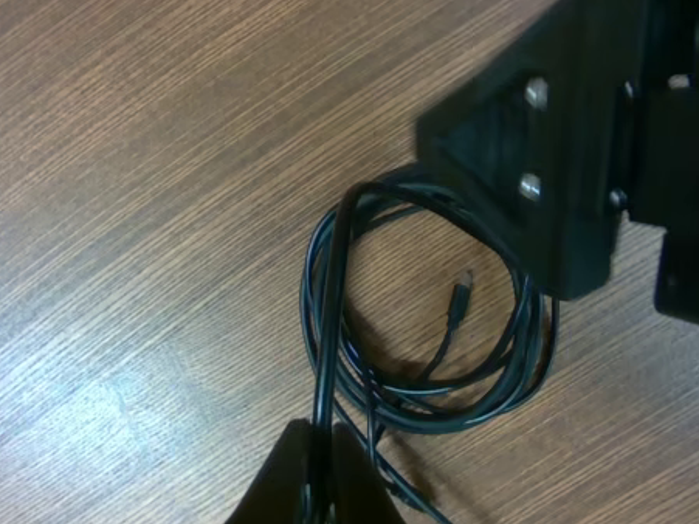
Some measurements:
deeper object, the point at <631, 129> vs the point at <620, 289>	The point at <620, 289>
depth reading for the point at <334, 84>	255 millimetres
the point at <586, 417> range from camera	244 millimetres
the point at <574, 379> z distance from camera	245 millimetres
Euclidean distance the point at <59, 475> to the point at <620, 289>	294 millimetres
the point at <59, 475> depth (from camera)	245 millimetres
